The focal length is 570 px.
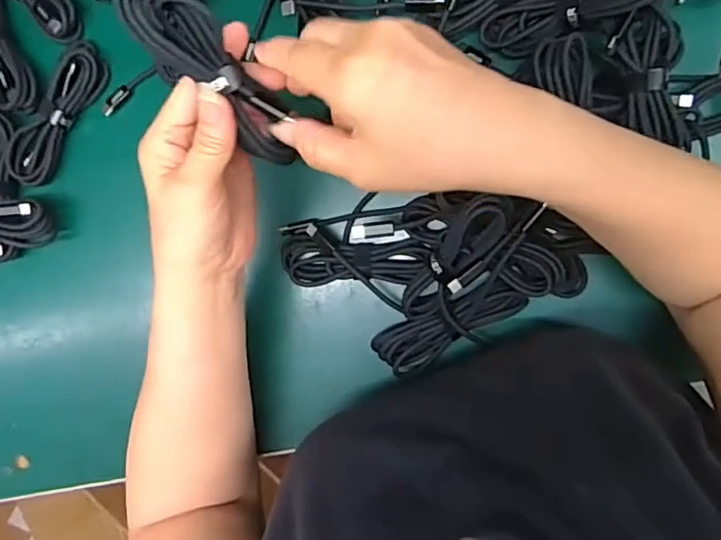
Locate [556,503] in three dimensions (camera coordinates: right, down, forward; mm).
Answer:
(83, 99, 243)

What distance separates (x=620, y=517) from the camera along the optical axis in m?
0.22

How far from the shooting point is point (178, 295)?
0.33 m

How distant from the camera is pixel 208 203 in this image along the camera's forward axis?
0.29m

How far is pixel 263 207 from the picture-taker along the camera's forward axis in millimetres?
452

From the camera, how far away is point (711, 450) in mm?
235

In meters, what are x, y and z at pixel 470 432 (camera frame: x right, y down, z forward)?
(0.058, 0.087, 0.303)

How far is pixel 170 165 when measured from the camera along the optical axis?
295 mm

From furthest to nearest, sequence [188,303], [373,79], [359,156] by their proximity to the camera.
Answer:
1. [188,303]
2. [359,156]
3. [373,79]

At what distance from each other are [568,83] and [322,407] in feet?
0.93

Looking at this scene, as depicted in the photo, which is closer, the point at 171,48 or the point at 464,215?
the point at 171,48

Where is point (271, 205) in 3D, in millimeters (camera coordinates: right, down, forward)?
(-71, -52, 450)

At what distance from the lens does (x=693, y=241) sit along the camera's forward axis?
0.29 m

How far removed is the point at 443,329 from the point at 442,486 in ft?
0.42

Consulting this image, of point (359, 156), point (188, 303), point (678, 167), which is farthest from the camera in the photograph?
point (188, 303)

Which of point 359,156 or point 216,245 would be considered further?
point 216,245

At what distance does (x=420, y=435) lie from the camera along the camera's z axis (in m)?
0.32

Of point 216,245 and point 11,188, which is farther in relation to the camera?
point 11,188

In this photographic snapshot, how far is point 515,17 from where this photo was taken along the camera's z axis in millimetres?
364

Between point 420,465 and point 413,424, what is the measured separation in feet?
0.10

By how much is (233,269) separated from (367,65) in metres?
0.15

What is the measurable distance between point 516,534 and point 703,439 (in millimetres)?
90

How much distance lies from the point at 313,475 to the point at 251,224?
0.494 feet
